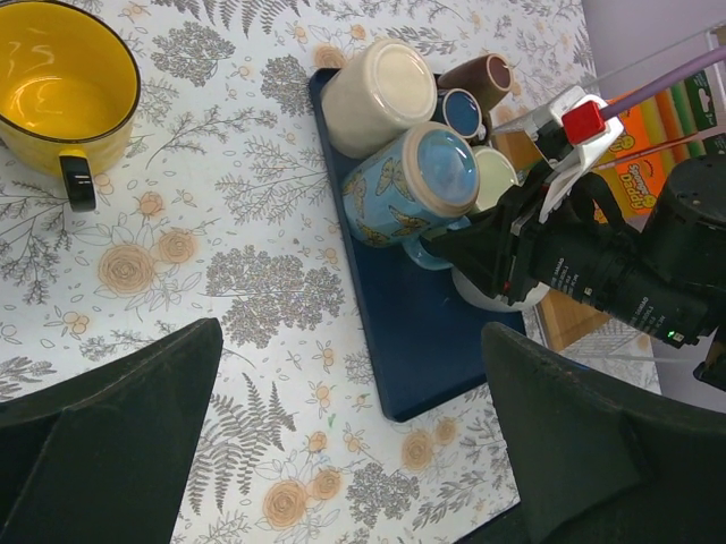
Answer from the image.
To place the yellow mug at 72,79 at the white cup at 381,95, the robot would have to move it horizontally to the right in the image.
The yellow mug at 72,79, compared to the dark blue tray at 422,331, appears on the left side in the image.
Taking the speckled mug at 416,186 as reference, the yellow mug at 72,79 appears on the left side in the photo.
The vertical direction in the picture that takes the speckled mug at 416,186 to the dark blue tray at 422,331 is down.
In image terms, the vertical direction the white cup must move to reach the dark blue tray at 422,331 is down.
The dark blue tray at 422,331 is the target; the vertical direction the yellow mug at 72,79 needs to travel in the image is down.
